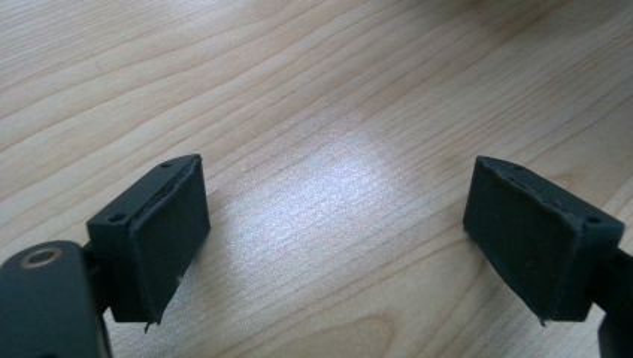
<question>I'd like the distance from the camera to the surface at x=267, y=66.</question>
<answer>134 mm</answer>
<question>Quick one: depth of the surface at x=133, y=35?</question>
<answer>138 mm</answer>
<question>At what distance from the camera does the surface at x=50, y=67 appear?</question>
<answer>130 mm</answer>
